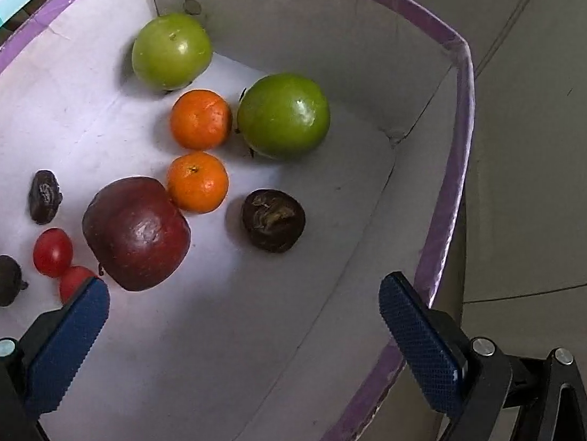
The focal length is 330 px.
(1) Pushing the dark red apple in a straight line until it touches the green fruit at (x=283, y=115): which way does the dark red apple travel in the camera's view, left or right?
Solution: right
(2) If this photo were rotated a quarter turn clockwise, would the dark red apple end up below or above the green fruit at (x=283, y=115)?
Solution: above
